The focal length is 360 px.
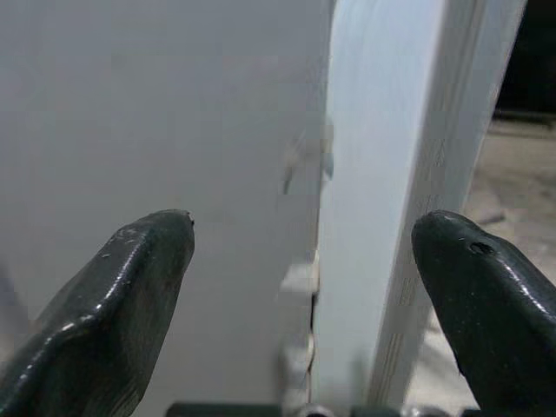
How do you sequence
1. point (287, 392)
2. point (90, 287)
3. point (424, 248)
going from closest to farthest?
1. point (90, 287)
2. point (424, 248)
3. point (287, 392)

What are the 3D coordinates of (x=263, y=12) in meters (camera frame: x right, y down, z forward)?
(-0.011, -0.130, 0.236)

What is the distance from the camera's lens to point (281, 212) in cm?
30.9

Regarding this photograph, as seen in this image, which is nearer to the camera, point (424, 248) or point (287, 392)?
point (424, 248)

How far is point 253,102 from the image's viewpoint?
0.873 ft

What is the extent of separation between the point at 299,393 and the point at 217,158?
12.32 inches

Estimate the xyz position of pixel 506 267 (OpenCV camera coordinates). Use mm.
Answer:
(44, 11, 68)

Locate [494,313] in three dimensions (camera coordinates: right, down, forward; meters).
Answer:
(0.042, 0.020, 0.068)

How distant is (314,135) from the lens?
27.1 centimetres

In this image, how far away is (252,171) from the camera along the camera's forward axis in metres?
0.29

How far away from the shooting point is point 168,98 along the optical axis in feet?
0.90

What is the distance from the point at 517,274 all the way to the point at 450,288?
0.064 feet

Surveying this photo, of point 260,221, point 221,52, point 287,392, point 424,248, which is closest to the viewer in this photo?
point 424,248

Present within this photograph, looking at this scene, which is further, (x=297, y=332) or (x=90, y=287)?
(x=297, y=332)

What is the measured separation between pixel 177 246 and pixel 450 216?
0.228ft

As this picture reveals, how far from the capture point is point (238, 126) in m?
0.28

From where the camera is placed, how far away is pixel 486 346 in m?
0.07

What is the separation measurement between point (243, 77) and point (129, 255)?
21.6 centimetres

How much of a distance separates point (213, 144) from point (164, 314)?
221mm

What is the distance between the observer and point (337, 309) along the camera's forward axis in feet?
1.21

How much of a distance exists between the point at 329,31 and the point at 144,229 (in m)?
0.21

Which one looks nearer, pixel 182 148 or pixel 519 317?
pixel 519 317

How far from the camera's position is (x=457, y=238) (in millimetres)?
81
